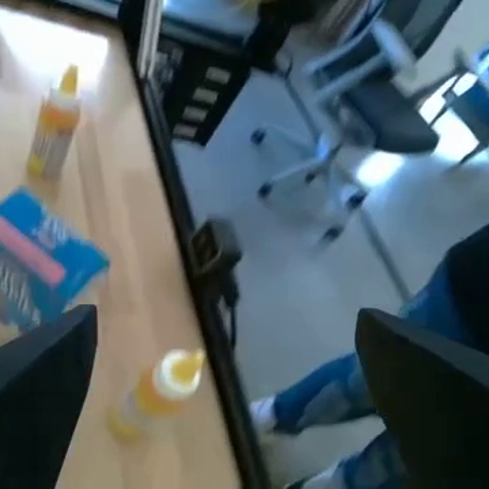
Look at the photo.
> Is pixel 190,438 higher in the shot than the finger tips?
No.
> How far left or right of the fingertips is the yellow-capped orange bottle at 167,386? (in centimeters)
About 2.1 centimeters to the left.
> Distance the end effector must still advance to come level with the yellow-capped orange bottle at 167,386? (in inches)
Close to 4.9 inches.
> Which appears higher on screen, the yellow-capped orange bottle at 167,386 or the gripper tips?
The gripper tips are higher in the 2D image.
